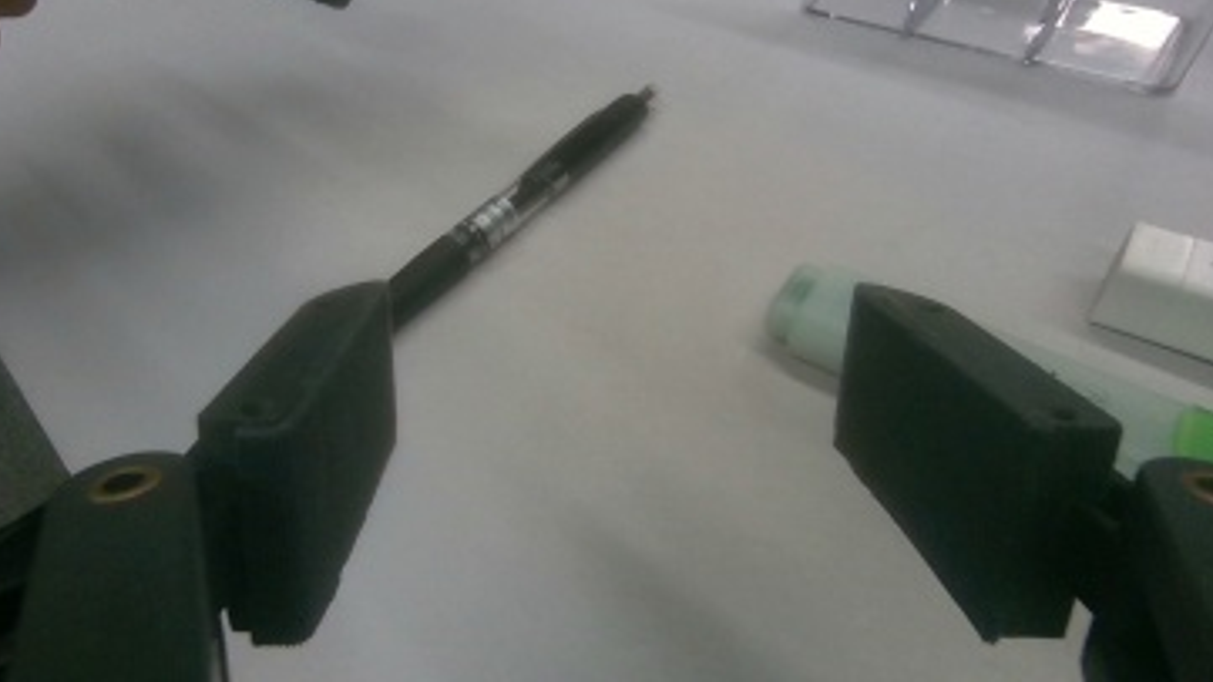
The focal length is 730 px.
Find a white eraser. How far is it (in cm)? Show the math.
Location: (1181, 293)
Edge pixels: (1175, 349), (1210, 243)
Apparent size = sqrt((1210 - 1175)**2 + (349 - 243)**2) = 112 px
Physical size ~ 2.4 cm
Distance from the camera = focal length * physical size / apparent size = 730 * 2.4 / 112 = 15.6 cm
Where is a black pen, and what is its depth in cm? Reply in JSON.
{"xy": [465, 246], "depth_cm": 20.1}
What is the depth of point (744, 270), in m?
0.198
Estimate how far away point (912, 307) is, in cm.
9.0
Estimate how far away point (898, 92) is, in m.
0.249
